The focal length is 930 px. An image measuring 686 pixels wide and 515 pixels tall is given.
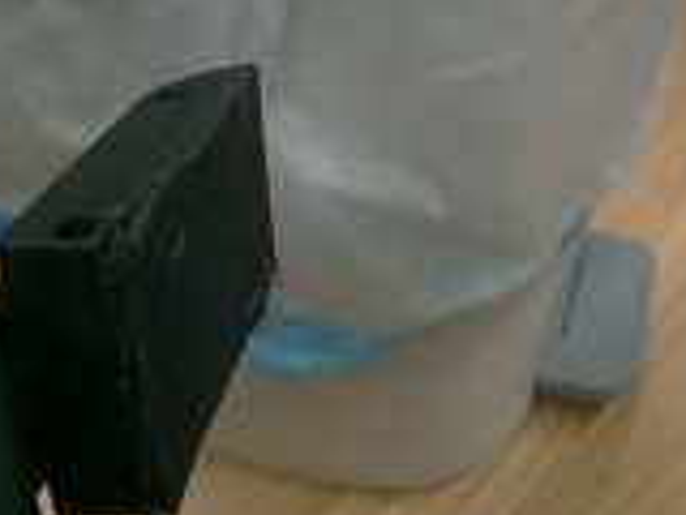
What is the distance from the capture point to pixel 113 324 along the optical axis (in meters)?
0.078

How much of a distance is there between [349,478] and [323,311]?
14.3 cm

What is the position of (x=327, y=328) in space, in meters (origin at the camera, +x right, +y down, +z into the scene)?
(-0.002, 0.014, 0.200)

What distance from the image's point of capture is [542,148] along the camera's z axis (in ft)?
0.562

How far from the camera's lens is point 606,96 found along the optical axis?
0.187m

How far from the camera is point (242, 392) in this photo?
299mm

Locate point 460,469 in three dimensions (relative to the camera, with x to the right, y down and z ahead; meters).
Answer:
(0.041, 0.072, 0.323)

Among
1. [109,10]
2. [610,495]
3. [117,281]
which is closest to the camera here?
[117,281]

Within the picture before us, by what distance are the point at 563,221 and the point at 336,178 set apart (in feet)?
0.181

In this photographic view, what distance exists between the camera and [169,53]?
0.157 meters

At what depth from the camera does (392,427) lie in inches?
11.43

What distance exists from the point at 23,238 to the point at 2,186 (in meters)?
0.124

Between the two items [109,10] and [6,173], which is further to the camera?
[6,173]

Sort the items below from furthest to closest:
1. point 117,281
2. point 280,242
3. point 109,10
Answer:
point 280,242 → point 109,10 → point 117,281

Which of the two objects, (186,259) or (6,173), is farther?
(6,173)

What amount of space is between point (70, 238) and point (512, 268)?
12.3 cm

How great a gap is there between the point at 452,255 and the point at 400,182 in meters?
0.021

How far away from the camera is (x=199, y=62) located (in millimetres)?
156

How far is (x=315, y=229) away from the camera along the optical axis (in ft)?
0.573

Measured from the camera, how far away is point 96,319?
78mm

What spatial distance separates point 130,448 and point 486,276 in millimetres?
115

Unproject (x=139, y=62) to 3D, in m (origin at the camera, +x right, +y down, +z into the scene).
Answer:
(-0.033, -0.033, 0.162)
